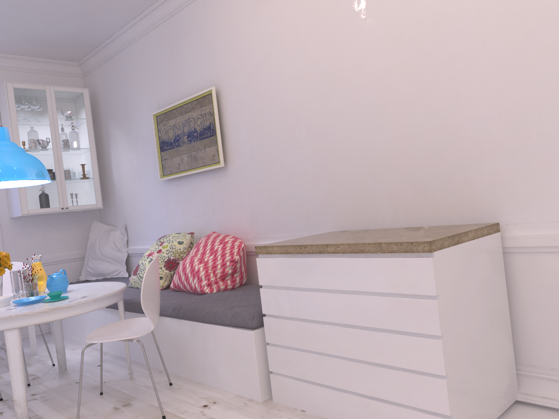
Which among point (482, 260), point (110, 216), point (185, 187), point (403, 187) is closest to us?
point (482, 260)

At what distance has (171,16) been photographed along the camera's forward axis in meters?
4.19

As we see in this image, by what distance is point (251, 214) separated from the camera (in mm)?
3672

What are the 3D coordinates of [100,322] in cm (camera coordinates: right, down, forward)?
(-150, 95, 405)

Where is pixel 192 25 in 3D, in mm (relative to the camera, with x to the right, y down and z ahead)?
(-719, -1517, 3998)

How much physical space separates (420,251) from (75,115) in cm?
438

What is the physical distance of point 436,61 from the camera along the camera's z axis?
2.50 metres

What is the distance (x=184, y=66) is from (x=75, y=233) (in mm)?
2472

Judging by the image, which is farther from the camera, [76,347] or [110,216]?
[110,216]

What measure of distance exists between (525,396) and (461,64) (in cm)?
163

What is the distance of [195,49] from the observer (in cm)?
400

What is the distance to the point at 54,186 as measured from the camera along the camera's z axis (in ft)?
16.2

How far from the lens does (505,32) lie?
225cm

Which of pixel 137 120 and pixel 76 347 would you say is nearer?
pixel 76 347

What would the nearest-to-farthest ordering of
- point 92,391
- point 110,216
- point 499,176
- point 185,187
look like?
point 499,176, point 92,391, point 185,187, point 110,216

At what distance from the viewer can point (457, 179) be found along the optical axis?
248 cm

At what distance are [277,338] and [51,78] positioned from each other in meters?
4.35

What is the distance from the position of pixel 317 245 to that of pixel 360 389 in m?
0.67

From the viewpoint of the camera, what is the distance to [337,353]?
225cm

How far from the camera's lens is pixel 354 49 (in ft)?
9.40

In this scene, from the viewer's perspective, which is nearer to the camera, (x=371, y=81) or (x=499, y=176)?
(x=499, y=176)

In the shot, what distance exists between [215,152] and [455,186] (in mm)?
1969

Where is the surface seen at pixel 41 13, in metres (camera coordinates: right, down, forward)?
(-2.06, -1.69, 4.19)
